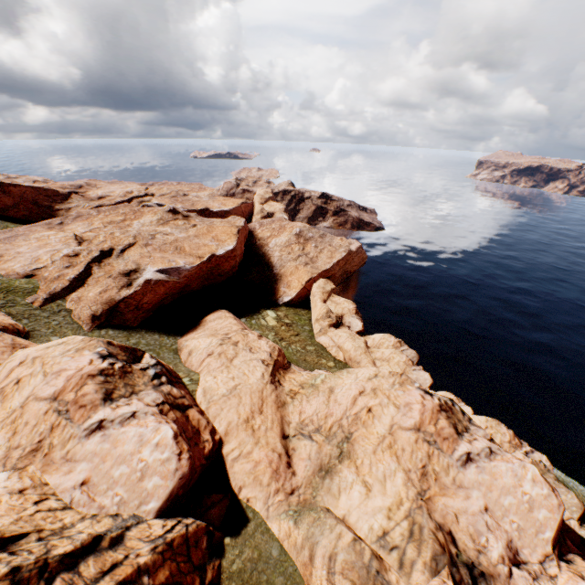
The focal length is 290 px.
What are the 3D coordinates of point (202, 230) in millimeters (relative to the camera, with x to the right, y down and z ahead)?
(-15573, -10672, 50594)

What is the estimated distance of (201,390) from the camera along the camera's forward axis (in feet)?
82.8

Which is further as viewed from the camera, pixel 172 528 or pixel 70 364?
pixel 70 364

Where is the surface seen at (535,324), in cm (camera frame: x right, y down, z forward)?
(4172, 558, 5028)

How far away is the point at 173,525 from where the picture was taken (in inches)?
615

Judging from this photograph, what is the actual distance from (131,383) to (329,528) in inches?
628

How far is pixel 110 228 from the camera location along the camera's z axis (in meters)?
54.3

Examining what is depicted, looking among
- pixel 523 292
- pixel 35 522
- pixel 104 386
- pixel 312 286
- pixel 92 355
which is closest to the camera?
pixel 35 522

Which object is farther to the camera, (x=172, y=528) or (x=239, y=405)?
(x=239, y=405)

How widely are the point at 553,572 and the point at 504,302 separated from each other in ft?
159

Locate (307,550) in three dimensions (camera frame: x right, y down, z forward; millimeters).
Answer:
(851, 14566, 16500)

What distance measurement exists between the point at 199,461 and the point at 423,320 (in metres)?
42.6

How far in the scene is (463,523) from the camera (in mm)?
19016

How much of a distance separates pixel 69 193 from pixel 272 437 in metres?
78.7

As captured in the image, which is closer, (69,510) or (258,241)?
(69,510)

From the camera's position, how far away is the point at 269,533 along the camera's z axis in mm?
17891

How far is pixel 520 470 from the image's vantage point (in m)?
20.8

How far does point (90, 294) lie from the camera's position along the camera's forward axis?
34.8 m

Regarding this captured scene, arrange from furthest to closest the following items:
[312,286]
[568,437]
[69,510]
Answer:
[312,286], [568,437], [69,510]

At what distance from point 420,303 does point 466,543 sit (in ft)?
135

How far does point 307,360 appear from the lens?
36.0 metres

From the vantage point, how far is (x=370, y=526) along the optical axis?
18.3 m

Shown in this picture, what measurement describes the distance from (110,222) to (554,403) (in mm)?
75166
